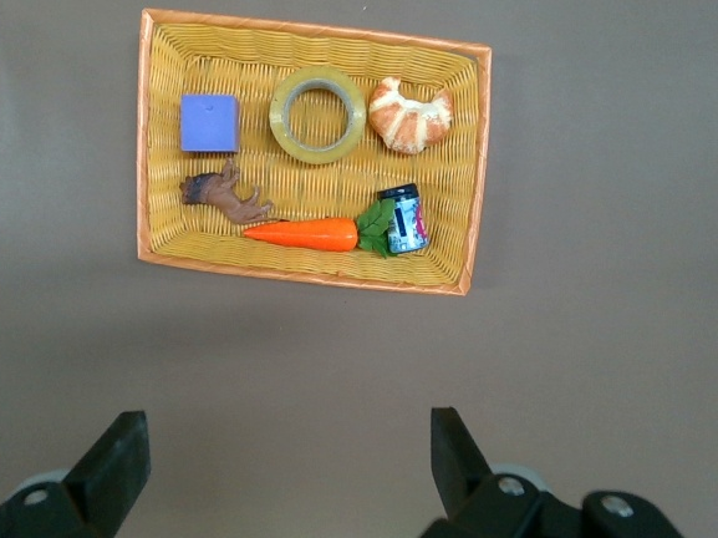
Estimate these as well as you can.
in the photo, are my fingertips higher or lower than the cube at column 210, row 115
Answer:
lower
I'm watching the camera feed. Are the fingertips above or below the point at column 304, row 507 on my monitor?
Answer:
above
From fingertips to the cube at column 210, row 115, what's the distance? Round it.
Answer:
44 cm
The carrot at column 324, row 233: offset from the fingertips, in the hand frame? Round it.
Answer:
2 cm to the right; 2 cm up; 43 cm forward
